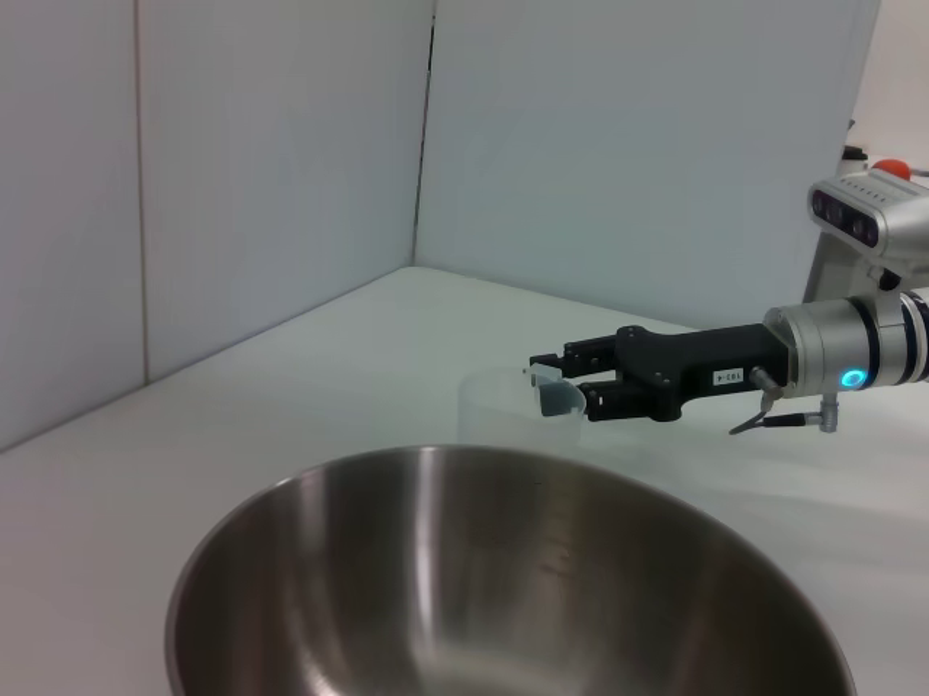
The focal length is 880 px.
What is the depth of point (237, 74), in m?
0.633
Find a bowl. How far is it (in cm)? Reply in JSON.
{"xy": [437, 572], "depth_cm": 39.0}
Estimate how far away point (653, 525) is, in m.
0.375
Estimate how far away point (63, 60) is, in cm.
49.5
